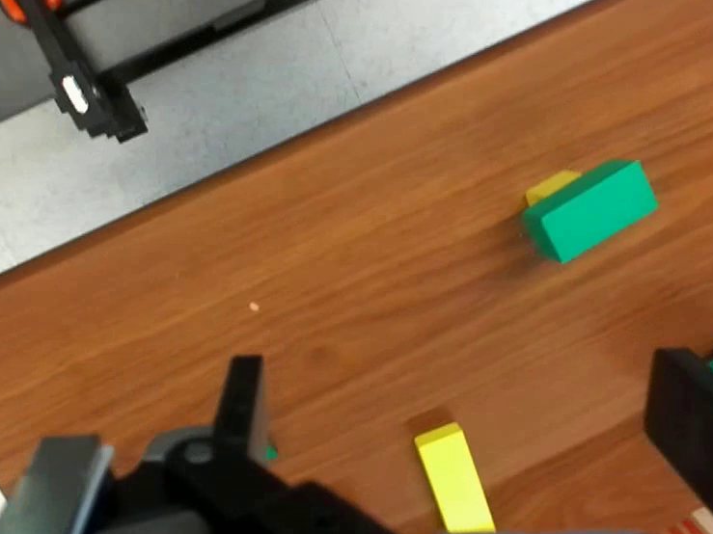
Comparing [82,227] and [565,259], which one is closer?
[565,259]

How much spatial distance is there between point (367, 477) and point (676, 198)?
0.861ft

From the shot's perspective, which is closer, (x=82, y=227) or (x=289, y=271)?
(x=289, y=271)

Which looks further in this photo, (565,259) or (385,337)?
(385,337)

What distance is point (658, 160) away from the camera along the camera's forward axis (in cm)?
43.5

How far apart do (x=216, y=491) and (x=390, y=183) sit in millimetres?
324

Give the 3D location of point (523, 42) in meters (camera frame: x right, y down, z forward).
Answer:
(0.094, -0.126, 0.408)

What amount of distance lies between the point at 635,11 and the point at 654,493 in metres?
0.314

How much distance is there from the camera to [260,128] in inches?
44.77

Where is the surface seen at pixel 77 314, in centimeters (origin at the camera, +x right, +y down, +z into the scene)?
(-16.0, 2.7, 40.1)

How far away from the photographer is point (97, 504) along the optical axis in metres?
0.099

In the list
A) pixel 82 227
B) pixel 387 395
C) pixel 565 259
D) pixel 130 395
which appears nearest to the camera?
pixel 565 259

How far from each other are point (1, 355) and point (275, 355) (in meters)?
0.157

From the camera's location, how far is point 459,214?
424 millimetres

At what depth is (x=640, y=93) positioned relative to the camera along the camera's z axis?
0.423 metres

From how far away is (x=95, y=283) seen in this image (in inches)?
15.70

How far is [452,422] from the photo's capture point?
1.495ft

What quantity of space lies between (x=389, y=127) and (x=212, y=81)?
0.784 metres

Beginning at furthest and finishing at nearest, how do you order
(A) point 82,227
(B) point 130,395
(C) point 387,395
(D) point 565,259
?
(A) point 82,227, (C) point 387,395, (B) point 130,395, (D) point 565,259

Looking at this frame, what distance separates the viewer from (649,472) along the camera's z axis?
0.485m

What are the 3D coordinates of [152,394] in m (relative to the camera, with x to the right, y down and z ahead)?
(-0.122, 0.077, 0.419)

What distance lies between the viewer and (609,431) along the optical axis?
474 millimetres

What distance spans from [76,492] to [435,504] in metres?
0.398
